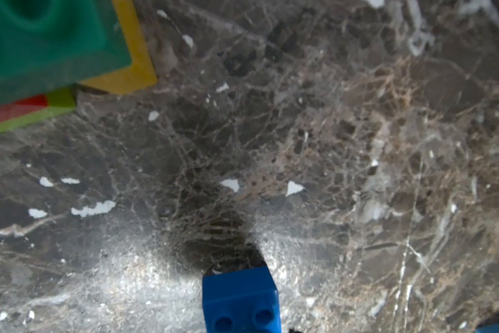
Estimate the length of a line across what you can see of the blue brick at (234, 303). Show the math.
Real span ≈ 3.1 cm
Edge pixels: (202, 306), (278, 299)
Span in the image = √((278 − 202)² + (306 − 299)²) = 76 px
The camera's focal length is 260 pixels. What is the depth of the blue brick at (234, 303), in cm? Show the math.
Distance from the camera = focal length × real span / span in the image = 260 × 3.1 / 76 = 10.6 cm
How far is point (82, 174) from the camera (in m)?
0.11
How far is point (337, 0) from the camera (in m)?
0.10
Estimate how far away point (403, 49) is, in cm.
11.0
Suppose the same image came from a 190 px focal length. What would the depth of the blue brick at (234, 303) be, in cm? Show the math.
Distance from the camera = focal length × real span / span in the image = 190 × 3.1 / 76 = 7.8 cm
